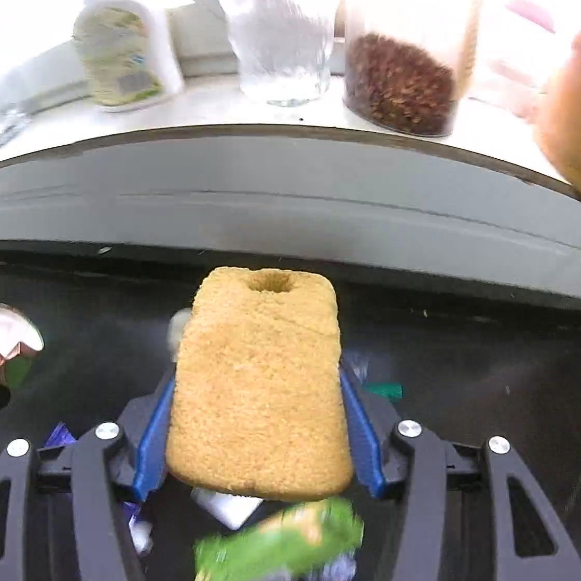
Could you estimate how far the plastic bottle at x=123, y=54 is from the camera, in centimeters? About 16 cm.
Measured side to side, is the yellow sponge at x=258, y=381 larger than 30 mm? Yes.
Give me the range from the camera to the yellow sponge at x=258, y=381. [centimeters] About 10 cm.
